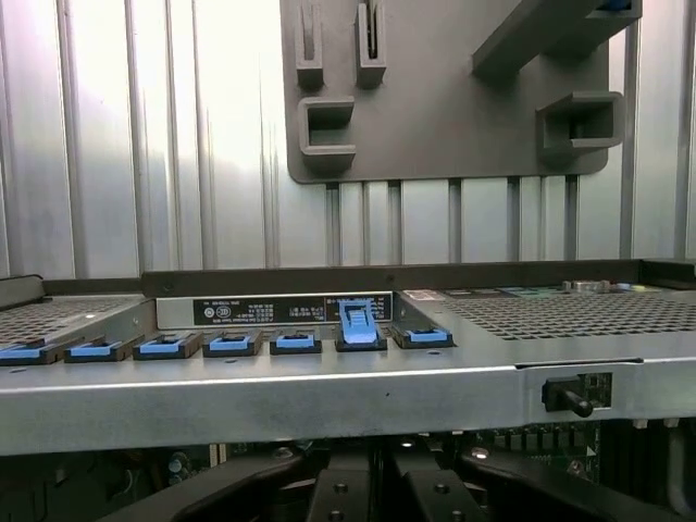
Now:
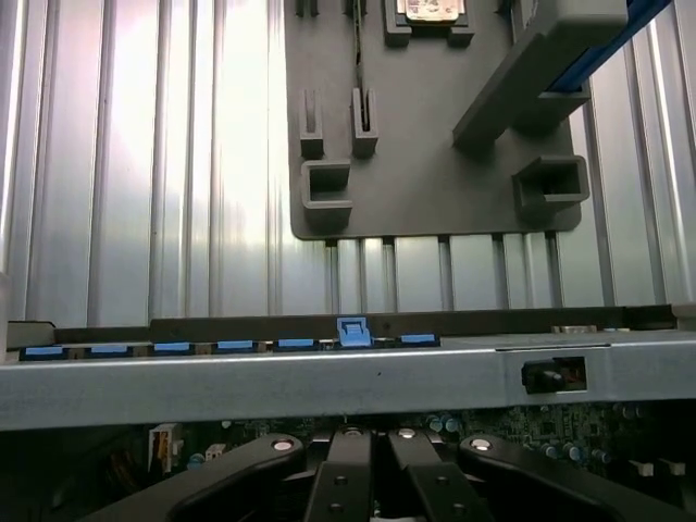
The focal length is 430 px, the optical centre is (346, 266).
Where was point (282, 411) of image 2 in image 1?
[283, 433]
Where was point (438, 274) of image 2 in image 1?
[447, 221]
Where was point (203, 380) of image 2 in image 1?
[196, 402]
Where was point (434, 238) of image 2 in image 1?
[444, 181]
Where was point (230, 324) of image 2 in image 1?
[226, 276]
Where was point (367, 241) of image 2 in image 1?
[371, 184]
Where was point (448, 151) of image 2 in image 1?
[465, 80]
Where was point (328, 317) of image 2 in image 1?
[329, 270]
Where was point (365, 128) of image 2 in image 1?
[372, 55]
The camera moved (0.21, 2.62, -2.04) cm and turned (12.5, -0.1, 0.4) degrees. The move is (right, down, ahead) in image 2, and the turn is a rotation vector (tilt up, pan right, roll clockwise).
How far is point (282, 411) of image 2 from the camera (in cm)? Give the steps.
In image 1: (283, 433)
Lens distortion: small
Corrected for the turn = (283, 433) rotated by (-12.5, 0.1, -0.4) degrees = (278, 553)
Parallax in y = 553 - 411 = 142 px
Pixels from centre = 553 - 266 = 287 px
Depth = (focal length * move down - pixels from centre * move ahead) / parallax = (430 * 2.62 - 287 * (-2.04)) / 142 = (1126.6 - (-585.48)) / 142 = 1712.08 / 142 = 12.1 cm
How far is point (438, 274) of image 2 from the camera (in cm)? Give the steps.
In image 1: (447, 221)
Lens distortion: small
Corrected for the turn = (447, 221) rotated by (-12.5, 0.1, -0.4) degrees = (448, 314)
Parallax in y = 314 - 274 = 40 px
Pixels from centre = 314 - 266 = 48 px
Depth = (focal length * move down - pixels from centre * move ahead) / parallax = (430 * 2.62 - 48 * (-2.04)) / 40 = (1126.6 - (-97.92)) / 40 = 1224.52 / 40 = 30.6 cm
